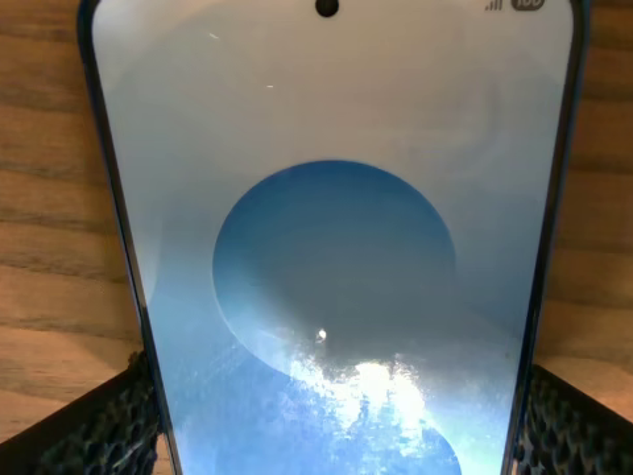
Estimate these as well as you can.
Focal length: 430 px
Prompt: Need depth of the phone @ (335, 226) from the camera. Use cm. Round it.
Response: 7 centimeters

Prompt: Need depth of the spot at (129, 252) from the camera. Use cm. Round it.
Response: 7 centimeters

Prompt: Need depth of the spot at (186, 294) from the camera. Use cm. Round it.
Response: 7 centimeters

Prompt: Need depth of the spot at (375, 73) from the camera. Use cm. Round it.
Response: 6 centimeters

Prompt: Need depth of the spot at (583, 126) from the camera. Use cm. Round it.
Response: 7 centimeters

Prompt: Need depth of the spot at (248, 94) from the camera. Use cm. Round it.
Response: 6 centimeters

